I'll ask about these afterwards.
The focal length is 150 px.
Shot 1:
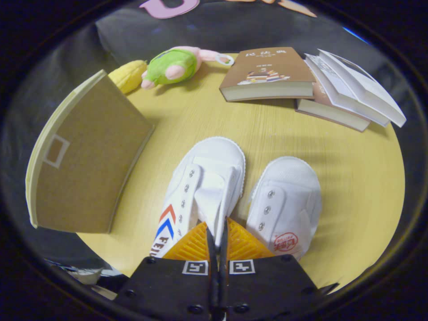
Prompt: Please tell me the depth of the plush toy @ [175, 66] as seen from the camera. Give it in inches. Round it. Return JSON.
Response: {"estimate_in": 9}

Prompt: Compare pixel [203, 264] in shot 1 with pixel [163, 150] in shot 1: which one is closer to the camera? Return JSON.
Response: {"estimate": "pixel [203, 264] in shot 1"}

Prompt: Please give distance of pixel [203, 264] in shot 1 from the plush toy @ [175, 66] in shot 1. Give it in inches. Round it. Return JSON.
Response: {"estimate_in": 14}

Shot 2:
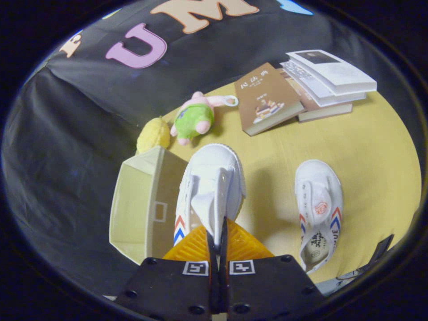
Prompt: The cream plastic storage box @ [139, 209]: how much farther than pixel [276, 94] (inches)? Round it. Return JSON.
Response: {"estimate_in": 3}

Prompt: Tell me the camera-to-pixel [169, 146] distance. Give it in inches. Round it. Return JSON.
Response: {"estimate_in": 23}

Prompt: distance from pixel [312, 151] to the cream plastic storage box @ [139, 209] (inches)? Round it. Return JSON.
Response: {"estimate_in": 19}

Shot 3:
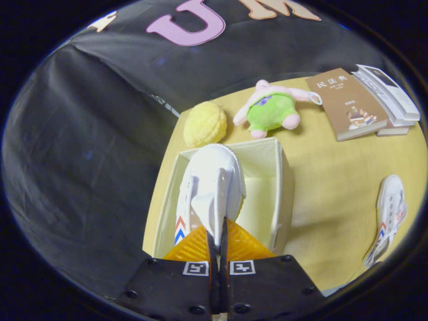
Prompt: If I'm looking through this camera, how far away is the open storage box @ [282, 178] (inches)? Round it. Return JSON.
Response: {"estimate_in": 7}

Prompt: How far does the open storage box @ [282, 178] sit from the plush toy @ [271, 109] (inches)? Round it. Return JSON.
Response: {"estimate_in": 9}

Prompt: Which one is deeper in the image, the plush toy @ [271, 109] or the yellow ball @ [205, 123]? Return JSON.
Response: {"estimate": "yellow ball"}

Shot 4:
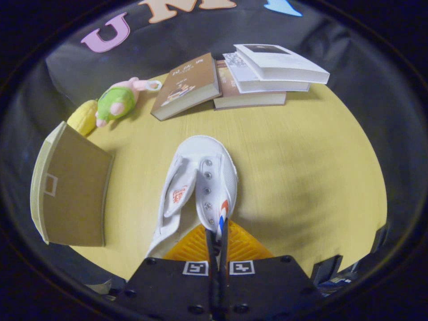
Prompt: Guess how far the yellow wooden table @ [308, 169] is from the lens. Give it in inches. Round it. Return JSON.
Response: {"estimate_in": 9}

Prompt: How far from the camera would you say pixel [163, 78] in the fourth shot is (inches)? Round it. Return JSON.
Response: {"estimate_in": 19}

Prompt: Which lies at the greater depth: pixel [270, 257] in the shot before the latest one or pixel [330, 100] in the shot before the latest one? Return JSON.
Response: {"estimate": "pixel [330, 100] in the shot before the latest one"}

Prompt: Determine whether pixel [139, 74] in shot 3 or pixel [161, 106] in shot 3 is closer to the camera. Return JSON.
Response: {"estimate": "pixel [139, 74] in shot 3"}

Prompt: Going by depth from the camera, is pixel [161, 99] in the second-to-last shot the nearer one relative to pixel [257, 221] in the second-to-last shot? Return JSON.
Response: {"estimate": false}

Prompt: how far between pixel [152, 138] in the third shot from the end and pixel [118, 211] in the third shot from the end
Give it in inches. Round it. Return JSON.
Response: {"estimate_in": 13}

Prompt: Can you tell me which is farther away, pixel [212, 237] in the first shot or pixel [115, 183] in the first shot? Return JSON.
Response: {"estimate": "pixel [115, 183] in the first shot"}

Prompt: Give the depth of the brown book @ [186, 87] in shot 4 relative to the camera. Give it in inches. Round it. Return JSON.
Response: {"estimate_in": 11}

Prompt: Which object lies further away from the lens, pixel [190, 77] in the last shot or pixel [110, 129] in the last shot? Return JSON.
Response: {"estimate": "pixel [110, 129] in the last shot"}

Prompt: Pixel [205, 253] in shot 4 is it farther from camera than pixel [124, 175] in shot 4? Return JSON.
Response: {"estimate": false}

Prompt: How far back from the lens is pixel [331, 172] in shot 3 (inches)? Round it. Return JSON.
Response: {"estimate_in": 10}

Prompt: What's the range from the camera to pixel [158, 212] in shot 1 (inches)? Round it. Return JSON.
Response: {"estimate_in": 8}

